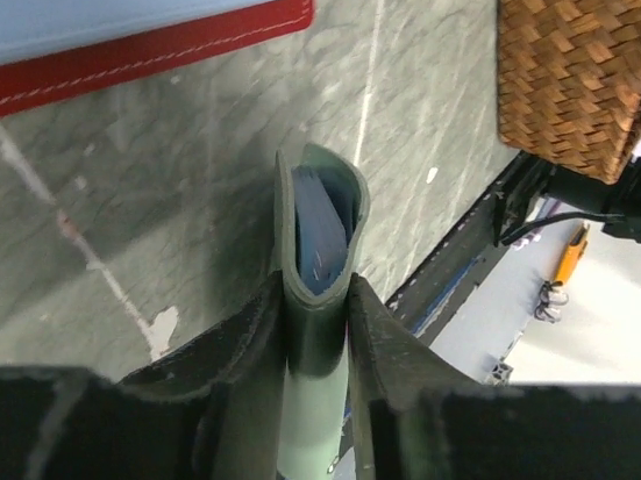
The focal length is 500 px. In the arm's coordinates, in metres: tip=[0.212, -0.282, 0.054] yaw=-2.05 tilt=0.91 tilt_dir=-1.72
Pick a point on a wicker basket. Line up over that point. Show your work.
Wicker basket: pixel (607, 4)
Where the gripper would land: (220, 225)
Offset right in the picture ≈ 0.174 m
Offset up in the picture ≈ 0.053 m
Picture right, in the arm's axes = (cos(yaw), sin(yaw)) = (cos(-2.05), sin(-2.05)) = (-0.461, -0.887)
Picture up, in the arm's axes = (-sin(yaw), cos(yaw)) = (0.887, -0.461)
Move = offset right × picture right + offset up × picture up = 0.174 × (-0.461, -0.887) + 0.053 × (0.887, -0.461) = (-0.033, -0.179) m
Target = tip + move = (0.212, -0.282) + (-0.033, -0.179) = (0.179, -0.461) m
Distance to move = √((-0.033)² + (-0.179)²) = 0.182 m
Lined up to begin with (within 0.02 m)? 0.182 ≥ 0.02, so no
